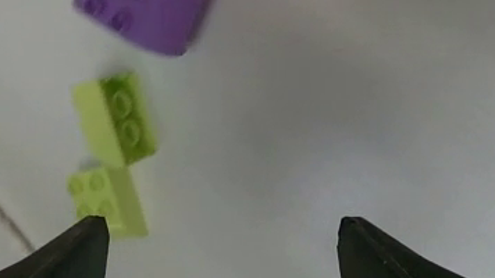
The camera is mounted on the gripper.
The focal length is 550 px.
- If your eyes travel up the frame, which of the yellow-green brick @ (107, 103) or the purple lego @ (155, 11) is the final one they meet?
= the purple lego
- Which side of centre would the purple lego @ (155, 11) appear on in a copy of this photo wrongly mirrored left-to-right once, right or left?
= right
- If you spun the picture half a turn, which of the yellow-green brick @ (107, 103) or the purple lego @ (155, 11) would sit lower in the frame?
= the purple lego
